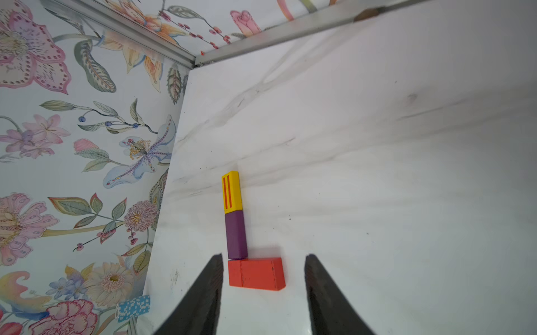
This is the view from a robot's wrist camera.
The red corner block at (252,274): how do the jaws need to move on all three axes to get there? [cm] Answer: left 1 centimeter, down 14 centimeters, forward 9 centimeters
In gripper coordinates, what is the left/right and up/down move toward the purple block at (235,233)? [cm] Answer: left 4 centimeters, down 12 centimeters
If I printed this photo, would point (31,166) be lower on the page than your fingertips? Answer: no
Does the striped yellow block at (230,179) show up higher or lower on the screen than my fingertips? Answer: higher
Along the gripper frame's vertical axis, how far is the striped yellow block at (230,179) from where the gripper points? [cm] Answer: down 7 centimeters
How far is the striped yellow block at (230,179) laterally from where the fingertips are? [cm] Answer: left 5 centimeters
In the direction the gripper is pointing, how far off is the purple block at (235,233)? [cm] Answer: around 13 centimeters
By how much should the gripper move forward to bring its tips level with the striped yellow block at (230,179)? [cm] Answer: around 19 centimeters
